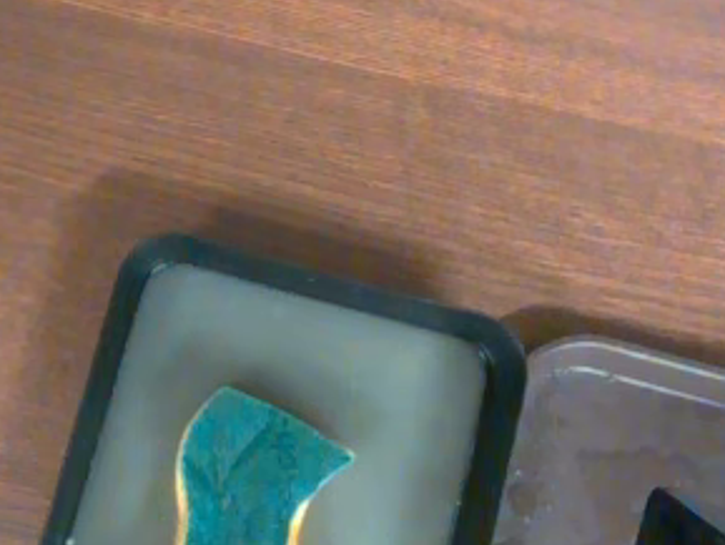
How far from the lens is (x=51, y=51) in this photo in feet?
1.366

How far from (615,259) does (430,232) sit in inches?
3.79

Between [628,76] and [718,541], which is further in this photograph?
[628,76]

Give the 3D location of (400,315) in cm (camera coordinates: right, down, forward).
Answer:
(1.6, 2.1, 40.4)

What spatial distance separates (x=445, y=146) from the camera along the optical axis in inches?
17.31

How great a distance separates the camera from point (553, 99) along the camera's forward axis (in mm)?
455

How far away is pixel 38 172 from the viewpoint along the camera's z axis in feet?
1.321

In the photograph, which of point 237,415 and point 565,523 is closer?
point 237,415

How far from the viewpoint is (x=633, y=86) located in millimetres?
463

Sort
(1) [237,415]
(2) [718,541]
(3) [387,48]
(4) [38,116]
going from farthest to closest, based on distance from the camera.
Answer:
1. (3) [387,48]
2. (4) [38,116]
3. (1) [237,415]
4. (2) [718,541]

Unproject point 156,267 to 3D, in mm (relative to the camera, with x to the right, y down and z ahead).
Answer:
(-102, -2, 394)

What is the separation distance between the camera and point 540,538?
1.332 ft

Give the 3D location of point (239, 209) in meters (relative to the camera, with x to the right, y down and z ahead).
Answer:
(-0.064, -0.032, 0.416)

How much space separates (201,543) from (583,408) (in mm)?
197

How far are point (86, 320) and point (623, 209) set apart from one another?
283 millimetres

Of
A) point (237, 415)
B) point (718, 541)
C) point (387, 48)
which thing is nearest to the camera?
point (718, 541)

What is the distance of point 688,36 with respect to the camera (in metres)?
0.474

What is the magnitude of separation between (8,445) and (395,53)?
28.4cm

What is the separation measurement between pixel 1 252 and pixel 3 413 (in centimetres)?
8.1

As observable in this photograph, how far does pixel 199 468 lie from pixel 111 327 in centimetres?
7.9

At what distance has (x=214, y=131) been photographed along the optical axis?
422mm

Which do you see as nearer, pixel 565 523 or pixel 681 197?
pixel 565 523

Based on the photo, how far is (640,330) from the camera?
436mm
